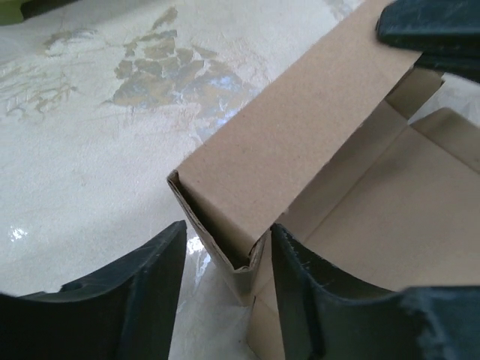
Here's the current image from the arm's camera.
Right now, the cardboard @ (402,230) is 140mm from the gripper tips.
